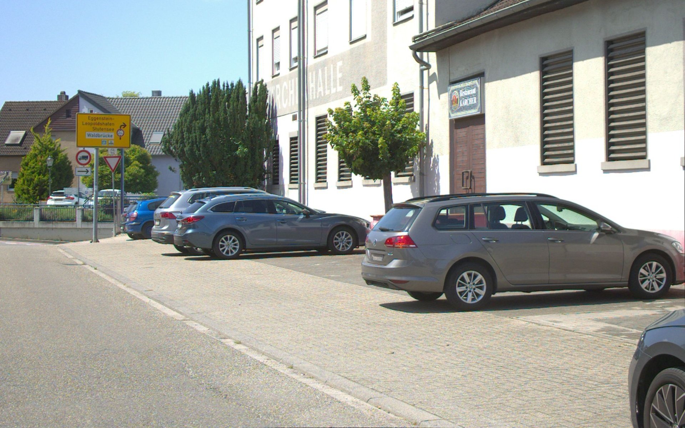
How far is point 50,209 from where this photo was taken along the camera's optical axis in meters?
72.2

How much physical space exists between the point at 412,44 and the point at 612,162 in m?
10.4

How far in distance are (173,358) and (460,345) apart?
9.40 ft

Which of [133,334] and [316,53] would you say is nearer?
[133,334]

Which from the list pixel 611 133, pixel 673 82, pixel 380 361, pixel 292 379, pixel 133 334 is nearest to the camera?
pixel 292 379

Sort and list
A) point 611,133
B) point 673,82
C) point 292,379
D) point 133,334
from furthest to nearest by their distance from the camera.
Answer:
point 611,133
point 673,82
point 133,334
point 292,379

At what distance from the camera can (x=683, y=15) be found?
18572mm

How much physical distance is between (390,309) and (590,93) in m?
7.34

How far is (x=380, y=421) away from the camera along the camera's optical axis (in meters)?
8.61

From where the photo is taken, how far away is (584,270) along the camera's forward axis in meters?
16.0

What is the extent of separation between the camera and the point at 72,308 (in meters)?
16.7

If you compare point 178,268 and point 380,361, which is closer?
point 380,361

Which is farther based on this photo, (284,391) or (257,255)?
(257,255)

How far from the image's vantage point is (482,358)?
11.3 metres

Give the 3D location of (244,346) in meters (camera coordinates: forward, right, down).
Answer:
(12.78, -1.00, 1.42)

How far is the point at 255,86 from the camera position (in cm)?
4152

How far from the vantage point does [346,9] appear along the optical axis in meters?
35.5

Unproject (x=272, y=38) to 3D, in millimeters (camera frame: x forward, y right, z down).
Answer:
(44525, -2470, -6193)

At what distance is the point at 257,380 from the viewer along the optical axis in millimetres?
10491

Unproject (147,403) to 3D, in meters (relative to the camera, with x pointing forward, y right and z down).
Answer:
(8.93, -1.40, 1.41)

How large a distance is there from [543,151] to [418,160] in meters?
5.70

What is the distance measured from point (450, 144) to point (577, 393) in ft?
61.2

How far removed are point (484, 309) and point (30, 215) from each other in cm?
6054
